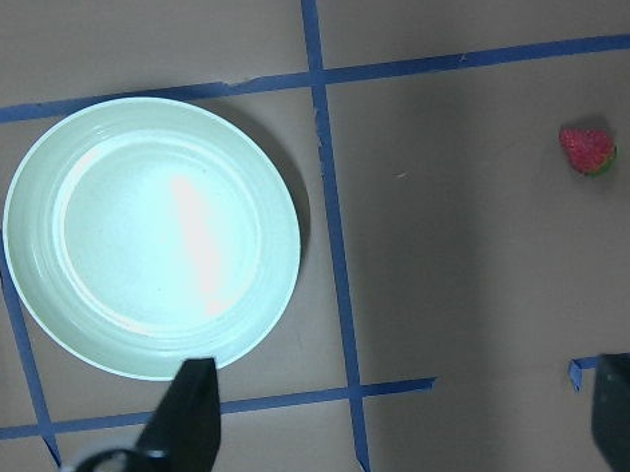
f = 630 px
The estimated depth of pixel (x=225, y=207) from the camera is 0.441m.
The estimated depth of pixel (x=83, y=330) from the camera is 0.461m.
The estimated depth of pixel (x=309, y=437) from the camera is 0.496m.
